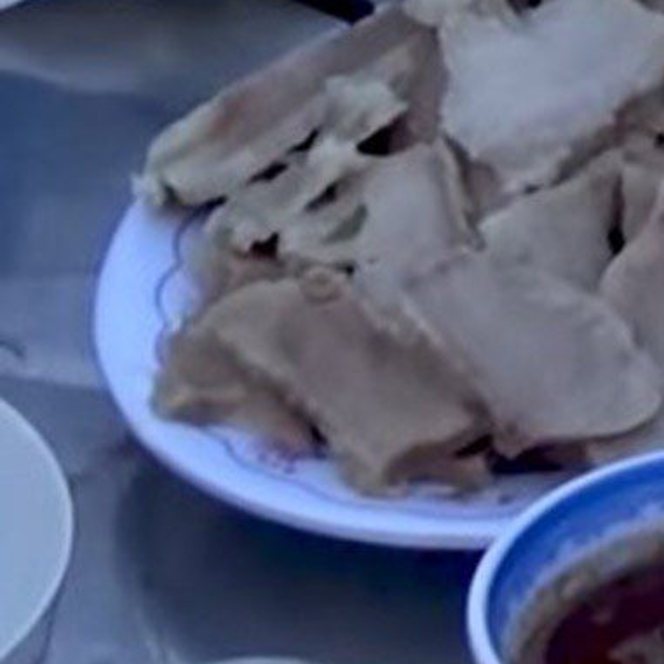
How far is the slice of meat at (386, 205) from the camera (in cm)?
127.5
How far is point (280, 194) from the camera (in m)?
1.29
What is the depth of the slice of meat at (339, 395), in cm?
124.5
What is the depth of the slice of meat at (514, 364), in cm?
123.6
